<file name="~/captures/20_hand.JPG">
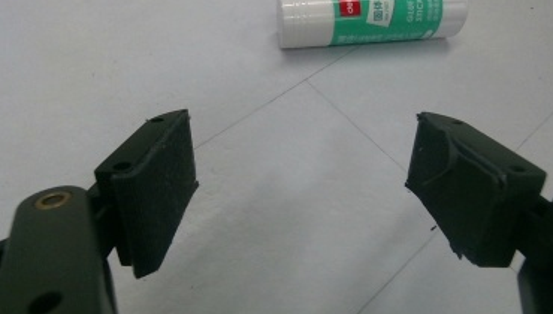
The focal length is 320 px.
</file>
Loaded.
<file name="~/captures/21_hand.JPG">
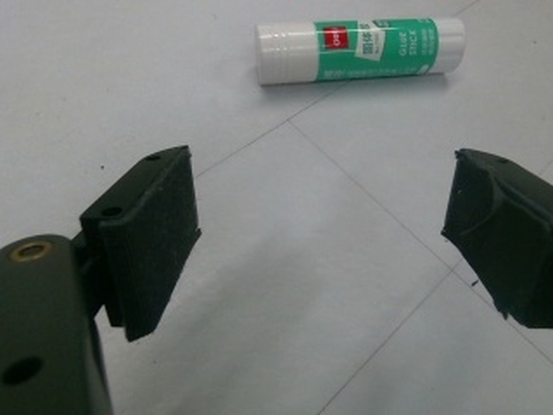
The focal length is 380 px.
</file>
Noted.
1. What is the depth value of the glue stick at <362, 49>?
16.3 cm
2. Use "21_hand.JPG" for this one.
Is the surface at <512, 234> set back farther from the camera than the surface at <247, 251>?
No
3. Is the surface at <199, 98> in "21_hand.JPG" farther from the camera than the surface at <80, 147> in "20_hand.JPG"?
Yes
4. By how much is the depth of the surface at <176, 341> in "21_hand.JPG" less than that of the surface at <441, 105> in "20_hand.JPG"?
3.6 cm
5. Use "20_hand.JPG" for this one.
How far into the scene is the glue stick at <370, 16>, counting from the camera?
16.0 cm
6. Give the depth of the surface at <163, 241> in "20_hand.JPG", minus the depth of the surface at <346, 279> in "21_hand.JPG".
-4.7 cm
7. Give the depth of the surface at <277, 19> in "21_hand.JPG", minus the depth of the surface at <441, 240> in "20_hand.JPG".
7.3 cm
